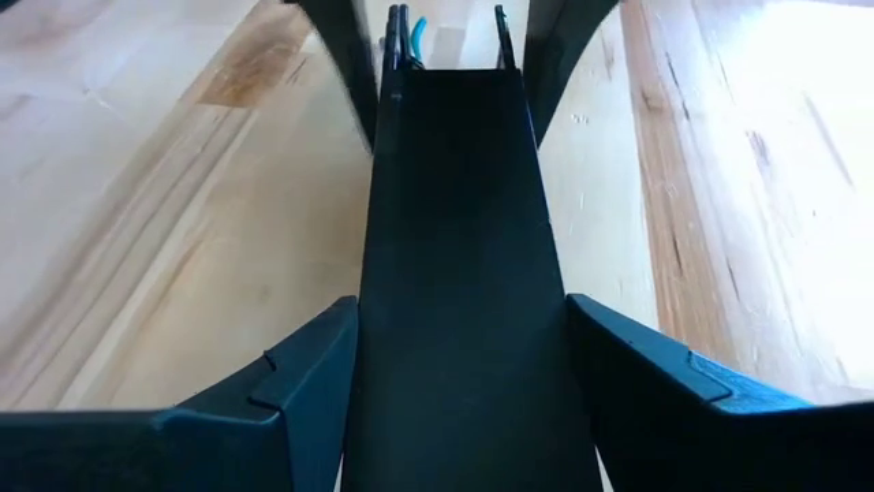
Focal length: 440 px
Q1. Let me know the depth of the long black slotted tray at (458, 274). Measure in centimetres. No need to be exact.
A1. about 10 centimeters

